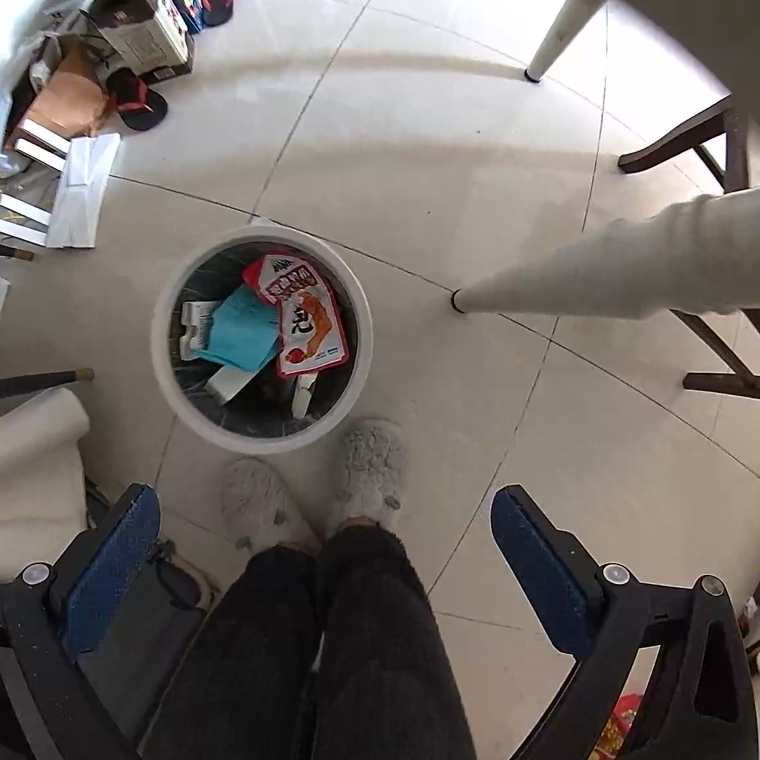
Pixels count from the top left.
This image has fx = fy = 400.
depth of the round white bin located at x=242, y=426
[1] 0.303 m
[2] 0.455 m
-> [2]
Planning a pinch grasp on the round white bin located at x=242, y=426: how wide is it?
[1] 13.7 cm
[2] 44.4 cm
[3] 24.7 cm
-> [3]
